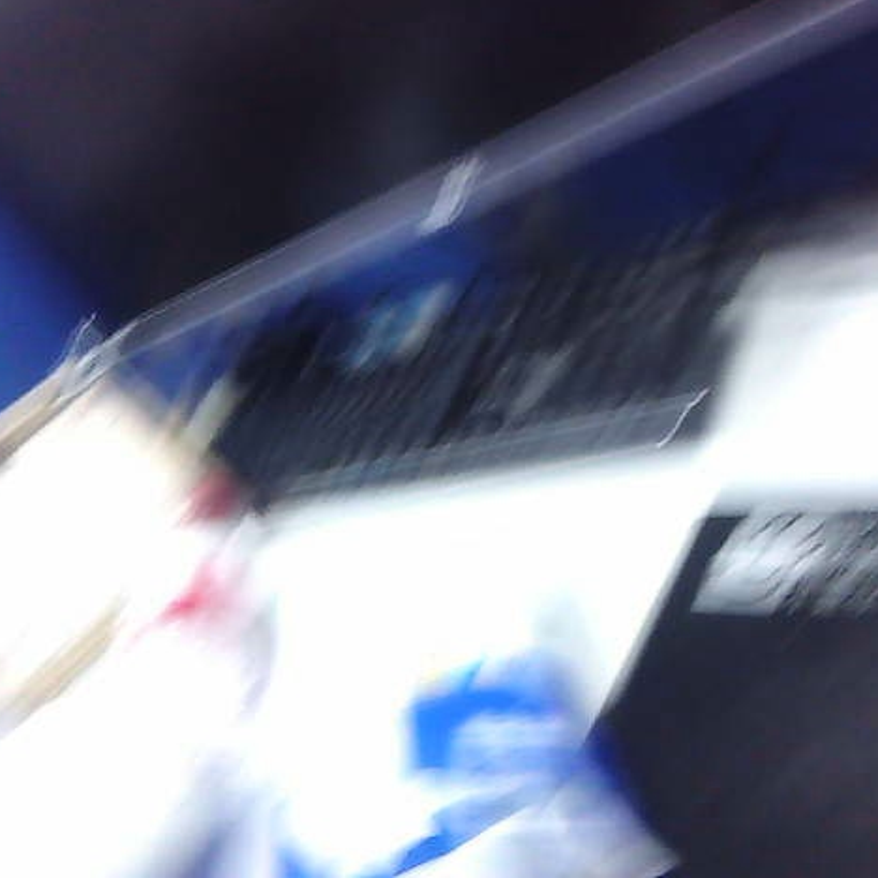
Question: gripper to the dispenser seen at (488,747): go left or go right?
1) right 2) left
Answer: 1)

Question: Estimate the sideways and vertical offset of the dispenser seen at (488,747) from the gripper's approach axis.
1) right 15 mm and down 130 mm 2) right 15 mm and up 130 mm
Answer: 1)

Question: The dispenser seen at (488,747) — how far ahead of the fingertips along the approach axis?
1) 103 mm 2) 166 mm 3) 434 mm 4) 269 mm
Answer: 1)

